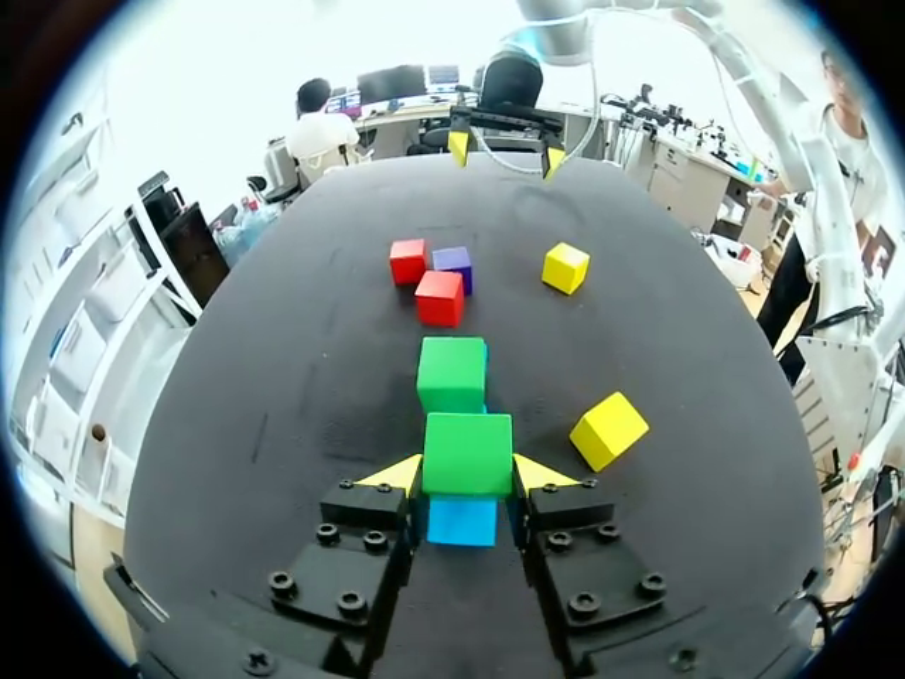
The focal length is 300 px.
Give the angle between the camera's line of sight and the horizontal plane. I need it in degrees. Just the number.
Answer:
49
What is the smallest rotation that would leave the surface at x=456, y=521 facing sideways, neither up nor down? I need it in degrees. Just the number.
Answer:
86
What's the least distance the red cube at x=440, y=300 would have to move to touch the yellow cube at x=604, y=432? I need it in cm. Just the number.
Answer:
12
